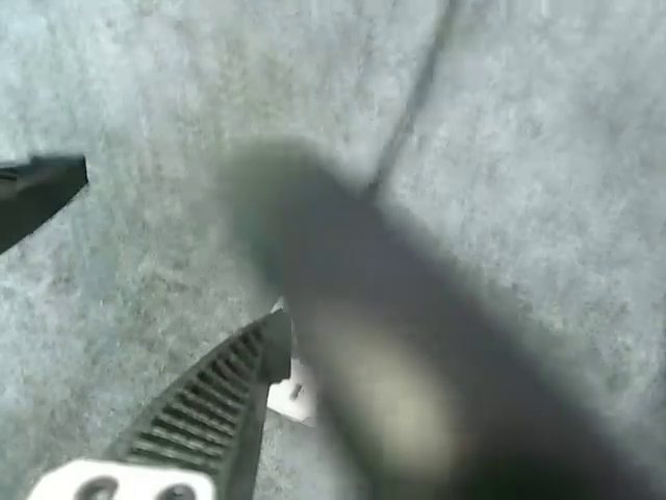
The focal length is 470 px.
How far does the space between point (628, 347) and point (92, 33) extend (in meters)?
0.249

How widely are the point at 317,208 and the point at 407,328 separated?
5.9 centimetres

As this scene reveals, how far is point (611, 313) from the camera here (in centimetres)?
17.7

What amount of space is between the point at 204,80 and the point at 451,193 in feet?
0.360

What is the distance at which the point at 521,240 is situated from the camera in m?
0.181

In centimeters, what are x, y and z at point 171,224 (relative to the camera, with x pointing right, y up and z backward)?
(-6.2, 0.8, -18.7)

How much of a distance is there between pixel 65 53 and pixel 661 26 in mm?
238

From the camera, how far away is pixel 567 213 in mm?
179

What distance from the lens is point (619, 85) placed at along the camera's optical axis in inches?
6.99

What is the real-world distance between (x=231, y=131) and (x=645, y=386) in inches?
7.32

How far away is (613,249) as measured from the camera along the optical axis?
177 millimetres

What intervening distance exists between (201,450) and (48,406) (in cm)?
14.4

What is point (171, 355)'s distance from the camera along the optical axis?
0.185 m

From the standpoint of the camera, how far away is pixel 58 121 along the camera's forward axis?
0.197 metres

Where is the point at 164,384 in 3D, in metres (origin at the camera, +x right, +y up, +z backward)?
(-0.063, -0.054, -0.184)

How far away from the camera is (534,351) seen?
7.08 inches

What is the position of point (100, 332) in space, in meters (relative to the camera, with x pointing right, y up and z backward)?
(-0.090, -0.035, -0.187)

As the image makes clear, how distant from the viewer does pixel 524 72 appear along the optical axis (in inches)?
7.11
